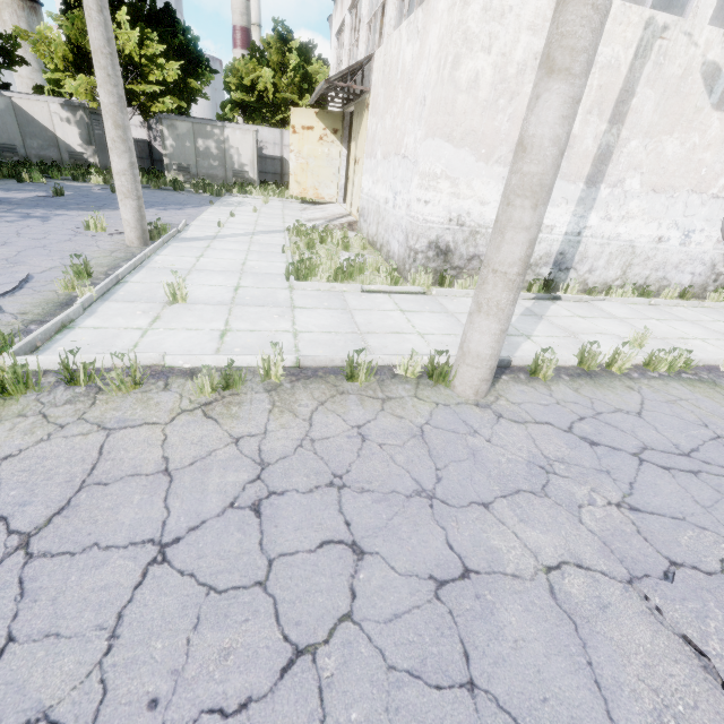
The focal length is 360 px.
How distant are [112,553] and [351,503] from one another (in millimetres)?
1597

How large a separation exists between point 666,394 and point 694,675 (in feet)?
13.2

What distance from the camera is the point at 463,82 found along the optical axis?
663 centimetres

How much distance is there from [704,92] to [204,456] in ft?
38.0

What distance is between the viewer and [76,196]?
1381 cm

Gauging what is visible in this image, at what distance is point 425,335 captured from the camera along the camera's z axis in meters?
5.91

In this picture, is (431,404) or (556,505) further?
(431,404)

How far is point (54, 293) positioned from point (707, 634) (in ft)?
27.1

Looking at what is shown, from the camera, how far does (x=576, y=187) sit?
803 centimetres

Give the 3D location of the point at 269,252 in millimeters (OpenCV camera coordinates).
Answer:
(-2426, -2872, 9523)

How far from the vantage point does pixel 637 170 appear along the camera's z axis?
8.12 metres

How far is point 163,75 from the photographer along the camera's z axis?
1947 cm

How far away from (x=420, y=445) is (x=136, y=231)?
8574 millimetres

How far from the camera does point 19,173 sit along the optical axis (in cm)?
1530

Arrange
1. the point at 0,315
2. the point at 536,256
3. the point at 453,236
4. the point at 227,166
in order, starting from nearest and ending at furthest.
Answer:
the point at 0,315 → the point at 453,236 → the point at 536,256 → the point at 227,166

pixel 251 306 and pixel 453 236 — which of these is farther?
pixel 453 236

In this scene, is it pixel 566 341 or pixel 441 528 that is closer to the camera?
pixel 441 528

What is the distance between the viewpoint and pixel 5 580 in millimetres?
2096

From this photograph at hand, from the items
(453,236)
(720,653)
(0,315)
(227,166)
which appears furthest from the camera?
(227,166)

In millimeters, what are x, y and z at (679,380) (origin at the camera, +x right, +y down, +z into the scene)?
(4804, 283, 5480)

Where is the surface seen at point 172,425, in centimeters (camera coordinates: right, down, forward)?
(-177, 60, 338)

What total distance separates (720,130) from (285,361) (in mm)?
10880

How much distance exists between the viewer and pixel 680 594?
2.45 m
